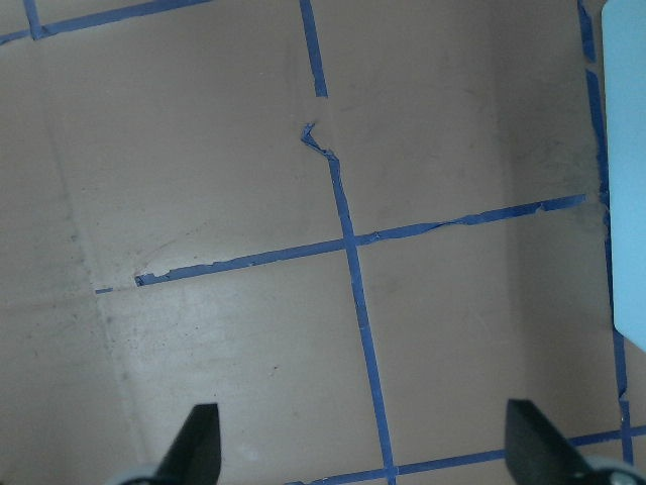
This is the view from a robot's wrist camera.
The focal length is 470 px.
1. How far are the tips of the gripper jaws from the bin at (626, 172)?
14.3 inches
